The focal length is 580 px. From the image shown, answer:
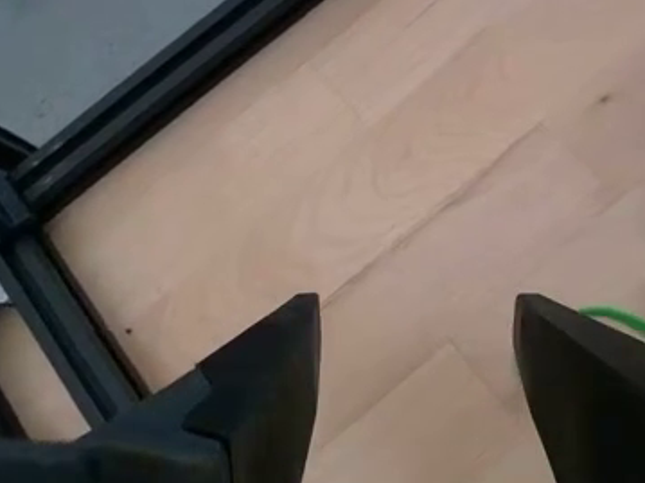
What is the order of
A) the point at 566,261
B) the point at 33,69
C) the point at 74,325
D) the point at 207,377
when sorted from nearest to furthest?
the point at 207,377 → the point at 566,261 → the point at 74,325 → the point at 33,69

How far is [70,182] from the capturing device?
27.8cm

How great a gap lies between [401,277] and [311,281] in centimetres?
3.9

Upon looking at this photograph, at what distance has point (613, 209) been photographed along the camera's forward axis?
23.5 centimetres

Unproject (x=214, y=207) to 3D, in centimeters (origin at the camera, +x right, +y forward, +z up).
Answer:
(-4.9, 27.0, 1.6)

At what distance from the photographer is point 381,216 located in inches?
10.01

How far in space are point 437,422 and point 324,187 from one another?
111 millimetres

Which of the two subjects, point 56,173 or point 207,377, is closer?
point 207,377

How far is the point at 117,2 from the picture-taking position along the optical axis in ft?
4.355

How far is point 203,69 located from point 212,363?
0.216 m

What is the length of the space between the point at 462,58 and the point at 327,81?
63mm

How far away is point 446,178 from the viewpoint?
0.252 m

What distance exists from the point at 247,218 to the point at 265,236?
0.040 ft

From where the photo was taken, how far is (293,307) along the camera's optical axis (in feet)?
0.330

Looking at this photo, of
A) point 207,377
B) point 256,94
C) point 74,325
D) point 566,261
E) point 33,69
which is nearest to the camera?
point 207,377

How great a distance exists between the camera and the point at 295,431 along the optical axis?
85mm

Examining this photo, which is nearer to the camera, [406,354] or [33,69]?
[406,354]

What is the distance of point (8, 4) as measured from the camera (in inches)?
54.93

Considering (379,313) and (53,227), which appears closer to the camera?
(379,313)

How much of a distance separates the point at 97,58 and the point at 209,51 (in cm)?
117.1

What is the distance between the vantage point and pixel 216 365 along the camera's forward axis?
7.7cm

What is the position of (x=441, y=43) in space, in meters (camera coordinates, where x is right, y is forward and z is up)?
(0.055, 0.264, 0.091)

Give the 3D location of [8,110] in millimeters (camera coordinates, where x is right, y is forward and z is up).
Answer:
(-693, 1332, 291)
